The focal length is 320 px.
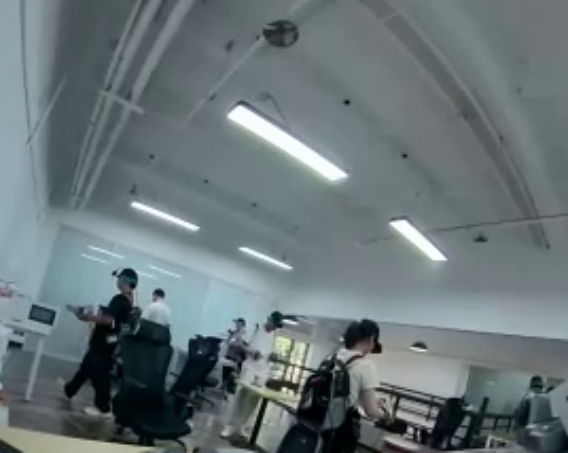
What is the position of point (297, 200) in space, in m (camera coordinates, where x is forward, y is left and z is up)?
(5.261, -0.221, 0.418)

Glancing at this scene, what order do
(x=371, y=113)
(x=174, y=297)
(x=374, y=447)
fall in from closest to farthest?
(x=374, y=447)
(x=371, y=113)
(x=174, y=297)

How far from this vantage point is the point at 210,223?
5.443 meters

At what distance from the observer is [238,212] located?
18.630ft

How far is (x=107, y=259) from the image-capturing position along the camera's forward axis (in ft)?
14.289

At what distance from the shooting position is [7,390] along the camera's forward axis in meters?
1.987

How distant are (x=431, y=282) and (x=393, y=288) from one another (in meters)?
0.596

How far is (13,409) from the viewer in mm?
1705

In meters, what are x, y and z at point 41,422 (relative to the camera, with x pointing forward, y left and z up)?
(1.737, 1.877, -1.552)

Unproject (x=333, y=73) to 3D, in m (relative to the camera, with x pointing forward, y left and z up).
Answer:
(2.914, -0.481, 1.359)

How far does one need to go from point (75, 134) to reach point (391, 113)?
3.549 meters

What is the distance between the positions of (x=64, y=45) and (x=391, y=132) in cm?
302.3

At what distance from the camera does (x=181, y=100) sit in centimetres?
349.8

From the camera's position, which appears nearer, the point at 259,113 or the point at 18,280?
the point at 18,280

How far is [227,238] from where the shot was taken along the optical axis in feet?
18.175

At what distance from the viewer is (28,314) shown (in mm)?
2279

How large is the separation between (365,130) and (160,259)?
3.449 m

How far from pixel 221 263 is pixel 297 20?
385.4cm

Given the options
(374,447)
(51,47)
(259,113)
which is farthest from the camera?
(259,113)

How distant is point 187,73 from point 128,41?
145.9cm

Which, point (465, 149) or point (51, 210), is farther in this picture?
point (51, 210)

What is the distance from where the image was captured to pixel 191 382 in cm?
236.2

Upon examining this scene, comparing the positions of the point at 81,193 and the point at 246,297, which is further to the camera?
the point at 246,297
